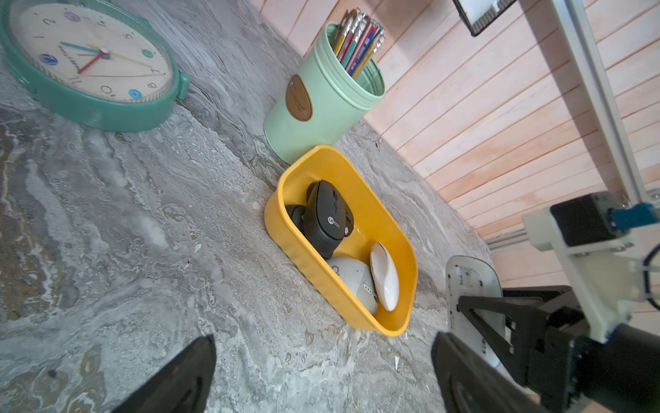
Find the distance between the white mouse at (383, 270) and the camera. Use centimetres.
31.8 centimetres
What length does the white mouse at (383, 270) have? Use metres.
0.095 metres
